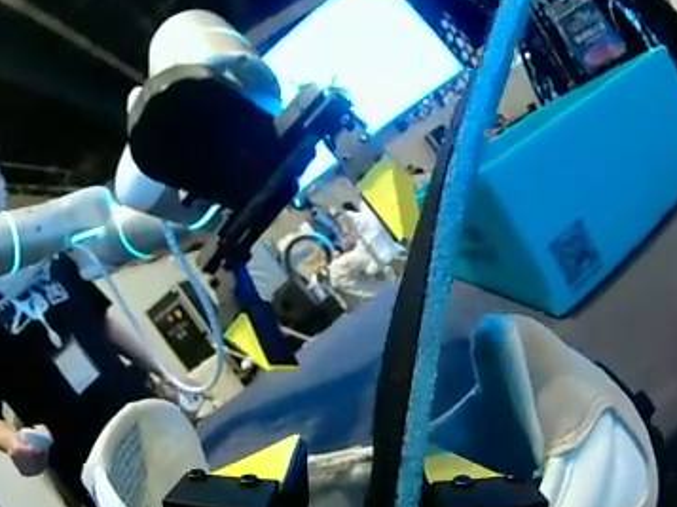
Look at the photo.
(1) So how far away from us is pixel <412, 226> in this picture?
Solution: Pixel <412, 226> sits about 0.5 feet away.
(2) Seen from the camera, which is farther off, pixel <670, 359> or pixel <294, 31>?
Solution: Pixel <294, 31> is further away.
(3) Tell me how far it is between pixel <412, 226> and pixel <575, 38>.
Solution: That's roughly 13.9 feet.
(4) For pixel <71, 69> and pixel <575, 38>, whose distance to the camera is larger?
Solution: The more distant is pixel <71, 69>.
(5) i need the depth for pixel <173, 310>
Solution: Estimated at 16.1 feet.
